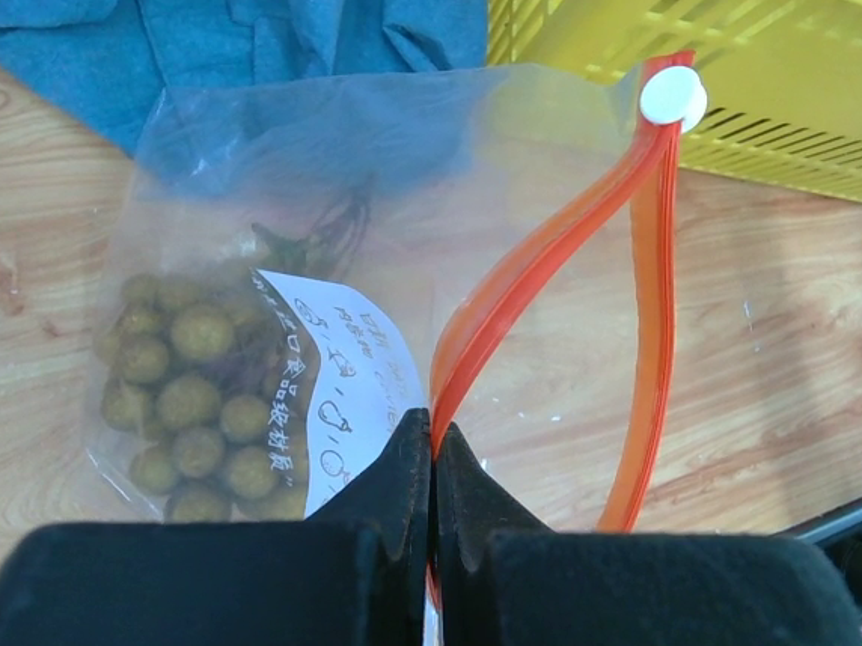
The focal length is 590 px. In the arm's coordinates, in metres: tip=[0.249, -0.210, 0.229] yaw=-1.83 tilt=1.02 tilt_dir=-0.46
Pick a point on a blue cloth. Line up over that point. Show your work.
Blue cloth: pixel (100, 51)
Where the gripper would land: (322, 425)
Error right in the picture ≈ -0.126 m
Error up in the picture ≈ 0.183 m
Picture right, in the arm's axes = (cos(yaw), sin(yaw)) = (cos(-1.83), sin(-1.83)) = (-0.256, -0.967)
Picture up, in the arm's axes = (-sin(yaw), cos(yaw)) = (0.967, -0.256)
Move = error right · picture right + error up · picture up = -0.126 · (-0.256, -0.967) + 0.183 · (0.967, -0.256) = (0.209, 0.075) m
New position = tip + move = (0.249, -0.210) + (0.209, 0.075) = (0.458, -0.135) m
Length of the move = √(0.209² + 0.075²) = 0.222 m
Lined up before moving (within 0.02 m)? 0.222 ≥ 0.02, so no
